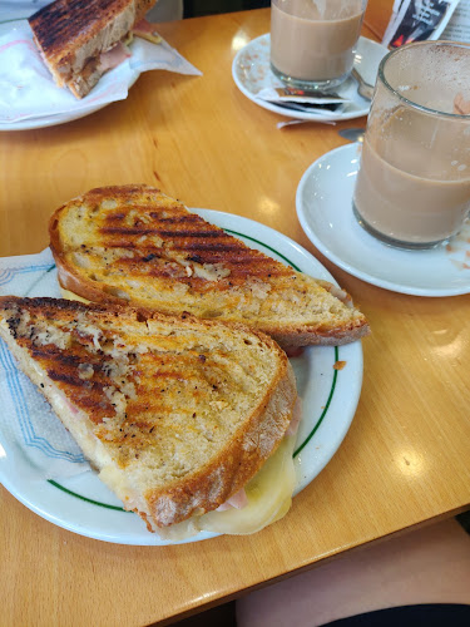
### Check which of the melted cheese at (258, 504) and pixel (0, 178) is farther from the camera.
It would be pixel (0, 178).

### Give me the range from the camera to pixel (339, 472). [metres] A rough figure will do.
0.35 m.

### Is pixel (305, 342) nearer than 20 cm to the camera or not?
no

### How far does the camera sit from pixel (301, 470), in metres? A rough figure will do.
The depth is 0.33 m.

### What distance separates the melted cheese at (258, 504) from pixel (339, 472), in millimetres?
Somewhere around 47 mm.

